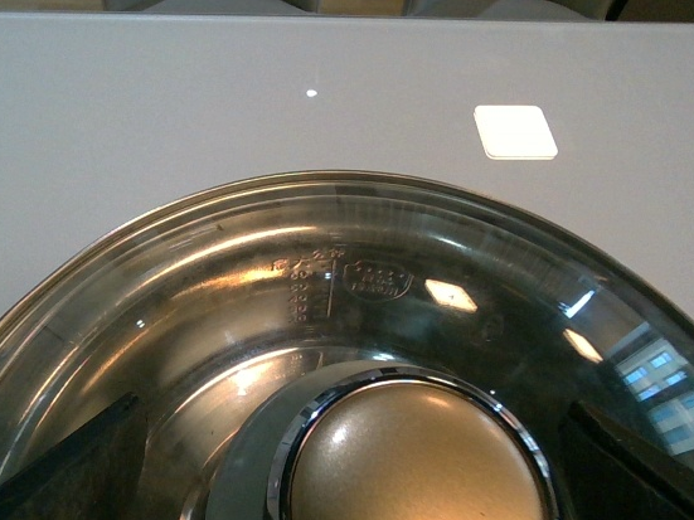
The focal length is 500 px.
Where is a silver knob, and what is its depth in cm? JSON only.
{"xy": [420, 496], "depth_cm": 7.5}
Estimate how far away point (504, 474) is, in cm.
7.8
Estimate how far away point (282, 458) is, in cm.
7.9
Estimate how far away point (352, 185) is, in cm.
17.3
